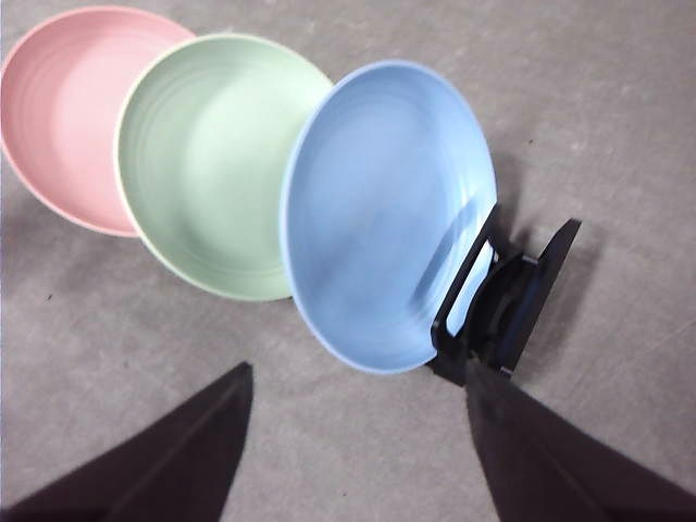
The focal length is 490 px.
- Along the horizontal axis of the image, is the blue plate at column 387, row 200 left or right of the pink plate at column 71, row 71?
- Right
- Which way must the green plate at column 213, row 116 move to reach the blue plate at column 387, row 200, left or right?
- Right
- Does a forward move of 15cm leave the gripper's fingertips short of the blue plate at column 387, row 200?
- Yes
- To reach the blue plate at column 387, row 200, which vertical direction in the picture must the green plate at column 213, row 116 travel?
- Down
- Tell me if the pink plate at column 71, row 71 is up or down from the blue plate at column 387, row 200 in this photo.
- Up
